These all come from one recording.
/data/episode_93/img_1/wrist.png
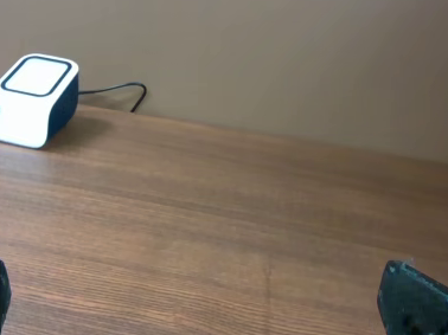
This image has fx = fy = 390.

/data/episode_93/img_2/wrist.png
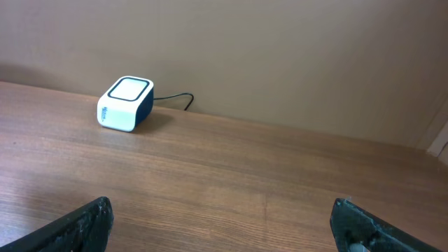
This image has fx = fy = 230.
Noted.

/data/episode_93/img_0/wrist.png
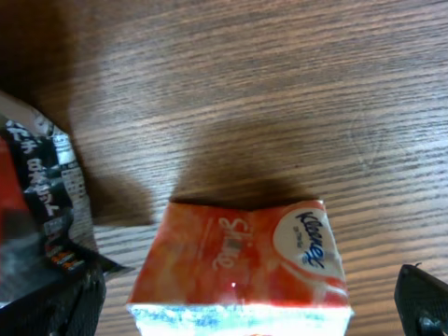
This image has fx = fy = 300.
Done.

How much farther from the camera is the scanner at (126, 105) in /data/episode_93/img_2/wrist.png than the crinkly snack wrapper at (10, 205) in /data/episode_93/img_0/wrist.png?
368 millimetres
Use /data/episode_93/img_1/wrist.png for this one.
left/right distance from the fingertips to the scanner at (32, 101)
Left by 203 millimetres
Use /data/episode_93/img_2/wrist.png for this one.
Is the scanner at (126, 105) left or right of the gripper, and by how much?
Left by 202 millimetres
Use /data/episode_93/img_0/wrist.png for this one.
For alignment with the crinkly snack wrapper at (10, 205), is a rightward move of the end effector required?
Nope
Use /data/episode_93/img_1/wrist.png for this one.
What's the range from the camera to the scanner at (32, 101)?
475 millimetres
